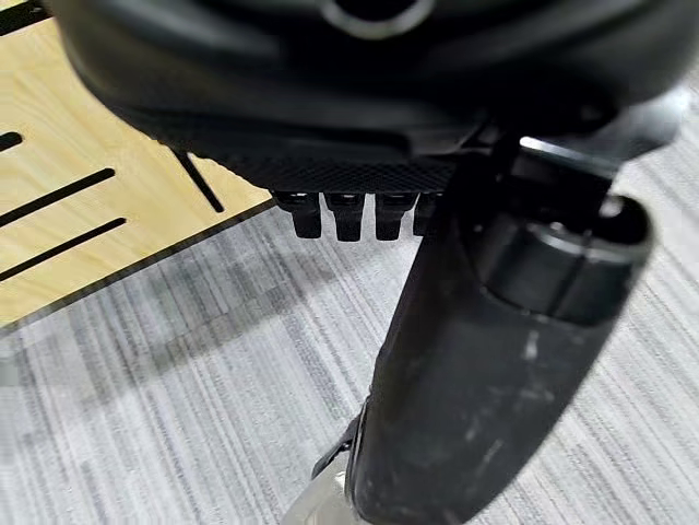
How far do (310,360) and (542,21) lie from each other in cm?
63.9

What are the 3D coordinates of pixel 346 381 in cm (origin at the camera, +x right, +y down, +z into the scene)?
(-3.6, 19.9, 62.7)

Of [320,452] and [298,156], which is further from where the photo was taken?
[320,452]

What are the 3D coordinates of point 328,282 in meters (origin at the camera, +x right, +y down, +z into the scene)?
(-0.078, 0.016, 0.690)

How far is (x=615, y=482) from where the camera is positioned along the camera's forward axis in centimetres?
58.8

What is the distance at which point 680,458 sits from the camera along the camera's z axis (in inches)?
23.85

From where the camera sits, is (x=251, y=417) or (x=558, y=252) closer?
(x=558, y=252)

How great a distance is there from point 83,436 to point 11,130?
50.9cm

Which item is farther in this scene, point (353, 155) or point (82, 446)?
point (82, 446)

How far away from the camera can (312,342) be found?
25.48 inches

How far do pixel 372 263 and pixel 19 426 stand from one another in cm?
70.0

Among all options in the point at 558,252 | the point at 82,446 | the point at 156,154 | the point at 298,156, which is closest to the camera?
the point at 558,252

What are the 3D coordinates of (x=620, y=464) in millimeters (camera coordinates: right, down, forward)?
(459, 340, 599)

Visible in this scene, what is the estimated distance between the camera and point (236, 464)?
0.572m

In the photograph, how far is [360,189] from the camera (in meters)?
0.086

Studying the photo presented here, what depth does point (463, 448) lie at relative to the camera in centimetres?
7.0

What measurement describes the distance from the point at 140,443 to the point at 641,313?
0.994m

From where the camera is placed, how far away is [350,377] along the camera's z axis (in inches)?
24.75

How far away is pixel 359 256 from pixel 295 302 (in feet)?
0.544

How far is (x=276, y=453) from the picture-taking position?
1.904 feet

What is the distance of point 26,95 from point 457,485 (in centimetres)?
46.5

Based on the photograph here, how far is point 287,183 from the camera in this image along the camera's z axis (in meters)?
0.085

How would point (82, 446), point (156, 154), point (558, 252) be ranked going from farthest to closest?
point (82, 446) → point (156, 154) → point (558, 252)
